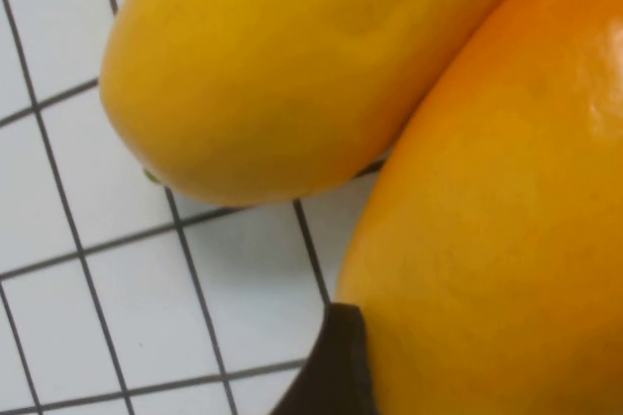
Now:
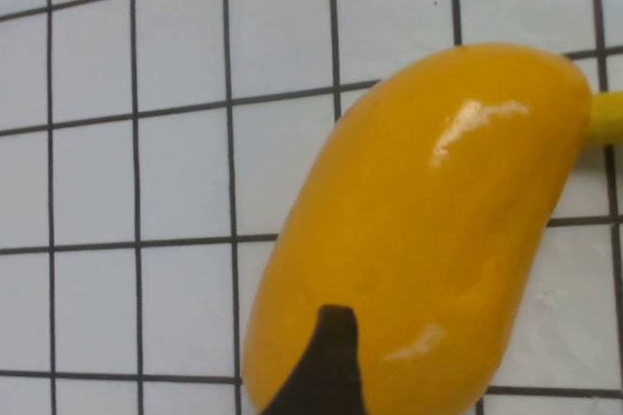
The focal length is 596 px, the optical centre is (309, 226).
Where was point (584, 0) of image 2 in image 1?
out of view
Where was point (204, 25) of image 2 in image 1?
out of view
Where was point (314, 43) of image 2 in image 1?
out of view
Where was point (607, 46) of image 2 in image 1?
out of view
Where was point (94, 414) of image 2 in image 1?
[42, 307]
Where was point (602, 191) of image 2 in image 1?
out of view
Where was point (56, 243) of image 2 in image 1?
out of view
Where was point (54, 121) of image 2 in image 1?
out of view
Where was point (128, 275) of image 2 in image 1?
[29, 147]
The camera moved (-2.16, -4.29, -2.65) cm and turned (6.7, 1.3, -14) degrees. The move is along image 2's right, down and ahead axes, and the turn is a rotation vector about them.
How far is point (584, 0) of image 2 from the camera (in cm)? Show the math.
Match in image 1: out of view, so can't triangulate
Estimated depth ≈ 17.0 cm
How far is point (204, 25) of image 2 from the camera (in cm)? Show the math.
Match in image 1: out of view, so can't triangulate
Estimated depth ≈ 21.4 cm
